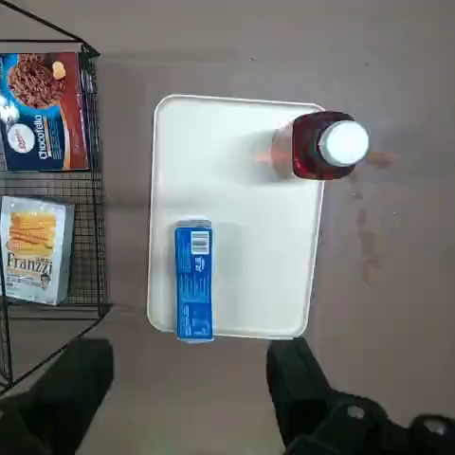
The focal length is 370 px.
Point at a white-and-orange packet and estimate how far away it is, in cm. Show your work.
Pixel: (38, 249)
Opposite edges: (31, 302), (39, 198)
Size in the image = √((39 − 31)² + (302 − 198)²) = 104 px
Real size ≈ 16.2 cm
Distance = focal length × real size ÷ size in the image = 370 × 16.2 ÷ 104 = 57.6 cm
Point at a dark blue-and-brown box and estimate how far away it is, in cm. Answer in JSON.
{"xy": [44, 112], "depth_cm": 50.1}
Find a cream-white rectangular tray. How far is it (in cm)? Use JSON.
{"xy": [241, 217], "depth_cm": 58.5}
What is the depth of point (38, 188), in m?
0.582
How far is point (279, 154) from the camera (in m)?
0.503
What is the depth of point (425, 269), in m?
0.599
